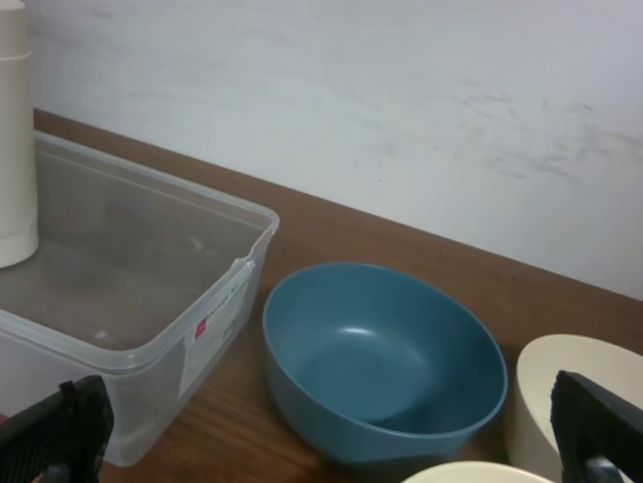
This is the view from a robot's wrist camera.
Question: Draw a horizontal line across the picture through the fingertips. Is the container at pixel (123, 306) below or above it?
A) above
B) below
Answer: A) above

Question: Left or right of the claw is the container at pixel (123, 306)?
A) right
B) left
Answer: B) left

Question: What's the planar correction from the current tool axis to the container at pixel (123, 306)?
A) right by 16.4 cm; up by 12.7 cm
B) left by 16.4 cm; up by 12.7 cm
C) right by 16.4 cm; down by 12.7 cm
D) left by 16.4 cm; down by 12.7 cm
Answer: D) left by 16.4 cm; down by 12.7 cm

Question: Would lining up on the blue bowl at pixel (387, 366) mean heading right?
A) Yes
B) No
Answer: A) Yes

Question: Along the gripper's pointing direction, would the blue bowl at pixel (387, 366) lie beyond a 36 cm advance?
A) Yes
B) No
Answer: B) No

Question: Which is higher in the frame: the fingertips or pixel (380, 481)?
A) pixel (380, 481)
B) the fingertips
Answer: B) the fingertips

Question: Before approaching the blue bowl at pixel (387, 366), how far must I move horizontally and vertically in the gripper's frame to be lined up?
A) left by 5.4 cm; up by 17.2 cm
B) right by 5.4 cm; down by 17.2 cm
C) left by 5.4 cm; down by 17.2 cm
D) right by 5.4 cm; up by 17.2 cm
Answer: B) right by 5.4 cm; down by 17.2 cm

